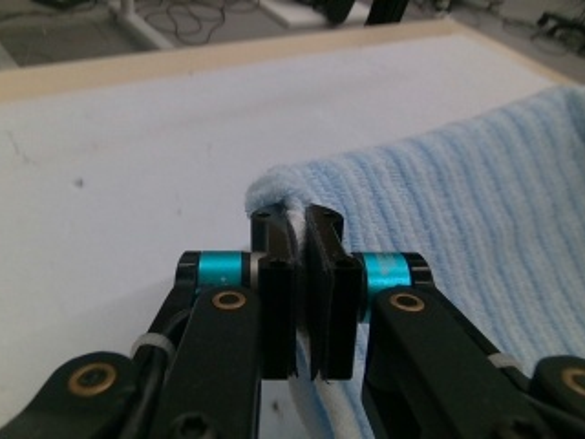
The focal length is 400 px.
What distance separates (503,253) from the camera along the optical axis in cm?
19.3

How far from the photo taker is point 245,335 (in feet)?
0.202

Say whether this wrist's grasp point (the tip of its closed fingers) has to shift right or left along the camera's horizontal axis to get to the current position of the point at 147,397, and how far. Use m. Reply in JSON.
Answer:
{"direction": "left", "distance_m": 0.019}

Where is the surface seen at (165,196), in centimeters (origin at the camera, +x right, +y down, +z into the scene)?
(-7.2, -1.3, 22.0)

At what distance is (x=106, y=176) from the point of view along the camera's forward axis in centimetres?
21.9

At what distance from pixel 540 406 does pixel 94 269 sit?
0.175m

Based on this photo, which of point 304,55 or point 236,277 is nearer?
point 236,277

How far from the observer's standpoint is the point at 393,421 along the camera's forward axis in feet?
0.236

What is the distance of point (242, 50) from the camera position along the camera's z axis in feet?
1.223

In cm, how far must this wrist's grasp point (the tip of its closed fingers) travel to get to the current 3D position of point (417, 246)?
8.1

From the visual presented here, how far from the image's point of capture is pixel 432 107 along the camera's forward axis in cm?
37.1

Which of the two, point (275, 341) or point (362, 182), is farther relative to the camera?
point (362, 182)

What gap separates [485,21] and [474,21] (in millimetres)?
109

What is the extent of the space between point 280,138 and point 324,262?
0.212 meters

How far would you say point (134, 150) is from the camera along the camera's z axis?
239 millimetres

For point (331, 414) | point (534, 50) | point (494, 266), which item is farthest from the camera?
point (534, 50)

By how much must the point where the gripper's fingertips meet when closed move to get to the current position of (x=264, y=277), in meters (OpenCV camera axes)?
(-0.004, 0.004, -0.033)

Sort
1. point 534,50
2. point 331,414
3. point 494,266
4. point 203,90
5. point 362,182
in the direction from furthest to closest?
point 534,50 → point 203,90 → point 494,266 → point 362,182 → point 331,414

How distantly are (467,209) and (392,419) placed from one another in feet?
0.444

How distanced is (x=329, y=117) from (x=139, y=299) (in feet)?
0.688

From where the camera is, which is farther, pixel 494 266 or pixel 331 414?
pixel 494 266

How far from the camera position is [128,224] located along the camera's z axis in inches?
7.87

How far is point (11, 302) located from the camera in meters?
0.157

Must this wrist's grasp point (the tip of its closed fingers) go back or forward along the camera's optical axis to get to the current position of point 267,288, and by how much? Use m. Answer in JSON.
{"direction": "back", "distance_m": 0.033}

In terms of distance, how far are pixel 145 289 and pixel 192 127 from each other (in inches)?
5.24

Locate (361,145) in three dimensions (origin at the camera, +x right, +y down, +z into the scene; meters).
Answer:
(0.050, -0.055, 0.301)

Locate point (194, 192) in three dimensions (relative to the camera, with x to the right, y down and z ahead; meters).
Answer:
(-0.057, -0.015, 0.227)
